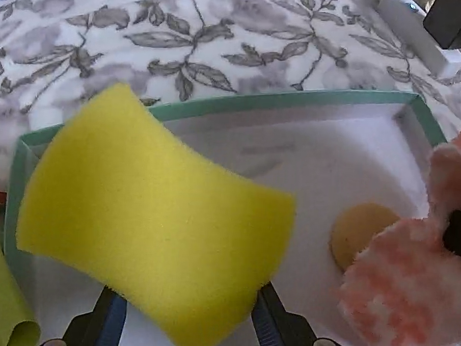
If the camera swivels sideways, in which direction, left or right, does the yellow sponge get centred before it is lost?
left
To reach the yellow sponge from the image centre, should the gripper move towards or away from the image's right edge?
away from
